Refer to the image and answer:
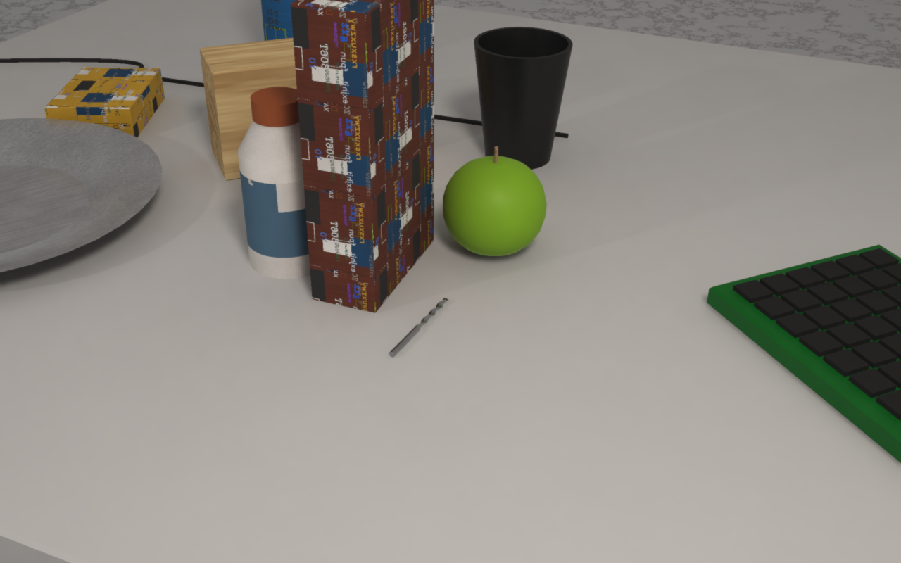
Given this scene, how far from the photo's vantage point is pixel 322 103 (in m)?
0.539

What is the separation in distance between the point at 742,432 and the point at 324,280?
24.8 cm

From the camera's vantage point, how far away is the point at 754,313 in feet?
1.890

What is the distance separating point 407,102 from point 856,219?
13.04 inches

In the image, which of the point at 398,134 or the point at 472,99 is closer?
the point at 398,134

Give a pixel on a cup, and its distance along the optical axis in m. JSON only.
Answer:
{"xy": [521, 90], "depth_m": 0.724}

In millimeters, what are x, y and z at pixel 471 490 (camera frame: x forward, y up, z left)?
(473, -96, -10)

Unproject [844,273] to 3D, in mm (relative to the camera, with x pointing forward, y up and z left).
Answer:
(608, 5, -234)

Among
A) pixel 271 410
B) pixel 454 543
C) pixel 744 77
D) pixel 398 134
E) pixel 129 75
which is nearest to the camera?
pixel 454 543

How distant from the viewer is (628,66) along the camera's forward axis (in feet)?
3.150

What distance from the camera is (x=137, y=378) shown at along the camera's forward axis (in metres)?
0.543

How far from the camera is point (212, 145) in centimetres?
78.2

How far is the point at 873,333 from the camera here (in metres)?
0.554

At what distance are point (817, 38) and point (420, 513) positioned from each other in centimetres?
317.6

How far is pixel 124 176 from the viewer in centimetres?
72.2

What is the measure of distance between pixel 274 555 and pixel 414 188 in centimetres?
25.7

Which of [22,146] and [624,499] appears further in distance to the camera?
[22,146]

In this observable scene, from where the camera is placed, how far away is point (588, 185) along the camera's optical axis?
2.443 feet
